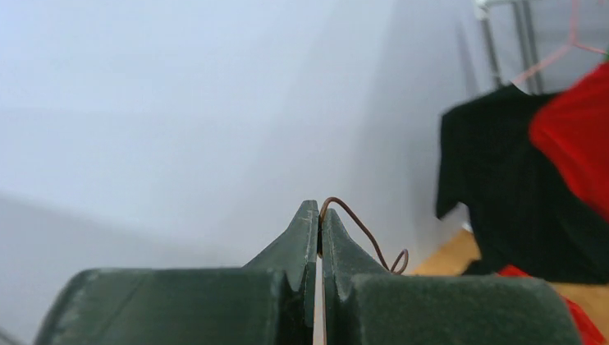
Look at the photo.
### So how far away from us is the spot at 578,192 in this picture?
approx. 66.0 centimeters

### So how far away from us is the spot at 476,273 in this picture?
approx. 79.7 centimeters

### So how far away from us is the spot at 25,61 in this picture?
approx. 50.2 centimeters

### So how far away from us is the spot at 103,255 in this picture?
approx. 61.5 centimeters

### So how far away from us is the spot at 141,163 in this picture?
approx. 59.6 centimeters

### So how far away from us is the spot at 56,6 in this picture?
approx. 49.8 centimeters

